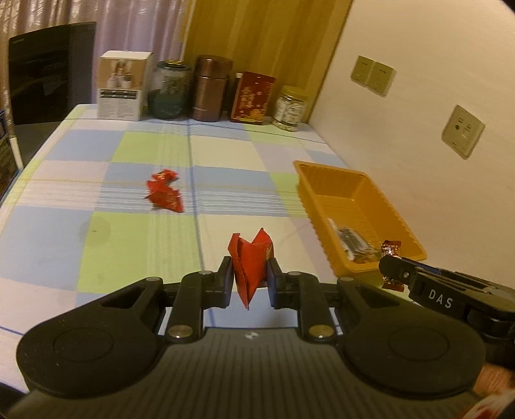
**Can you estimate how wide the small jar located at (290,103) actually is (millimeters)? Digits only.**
96

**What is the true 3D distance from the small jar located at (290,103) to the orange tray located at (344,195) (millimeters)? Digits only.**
364

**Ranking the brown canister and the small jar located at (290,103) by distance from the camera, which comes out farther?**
small jar

